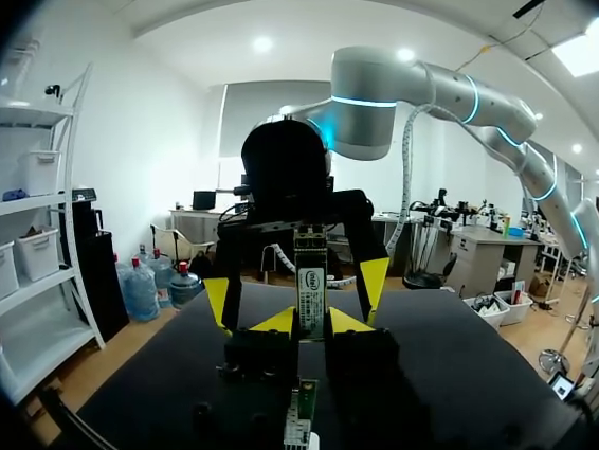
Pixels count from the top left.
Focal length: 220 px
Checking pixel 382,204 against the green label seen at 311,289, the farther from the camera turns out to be pixel 382,204.
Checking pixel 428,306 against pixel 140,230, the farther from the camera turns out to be pixel 140,230.
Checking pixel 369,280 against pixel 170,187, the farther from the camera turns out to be pixel 170,187.
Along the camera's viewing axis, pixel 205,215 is 2.36 m out.
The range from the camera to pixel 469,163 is 2.35 m.
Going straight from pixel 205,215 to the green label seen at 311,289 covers 2.50 m.
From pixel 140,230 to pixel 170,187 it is 0.72 m.
